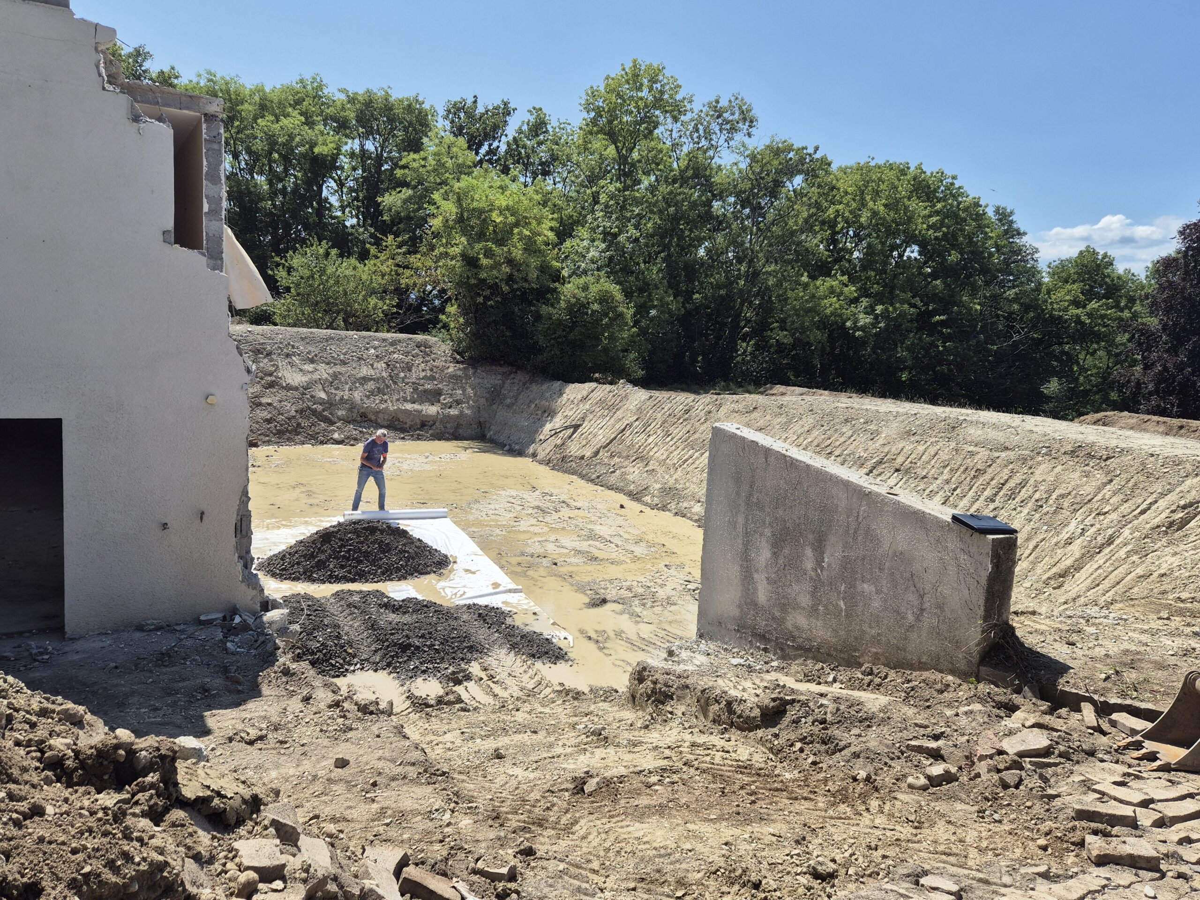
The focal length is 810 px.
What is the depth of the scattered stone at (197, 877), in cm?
333.6
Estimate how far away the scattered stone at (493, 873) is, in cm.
401.6
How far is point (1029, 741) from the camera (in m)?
5.043
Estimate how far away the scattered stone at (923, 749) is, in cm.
528.1
